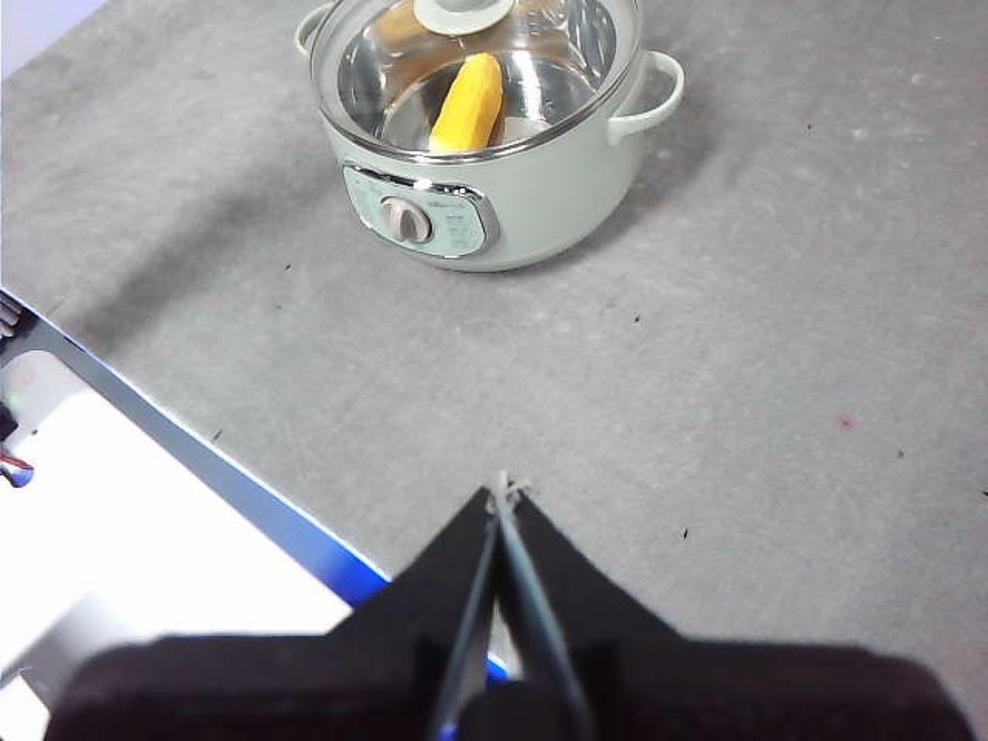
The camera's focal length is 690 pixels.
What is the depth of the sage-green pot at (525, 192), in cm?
48.7
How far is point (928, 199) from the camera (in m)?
0.538
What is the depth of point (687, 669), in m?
0.056
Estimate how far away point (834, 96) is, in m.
0.600
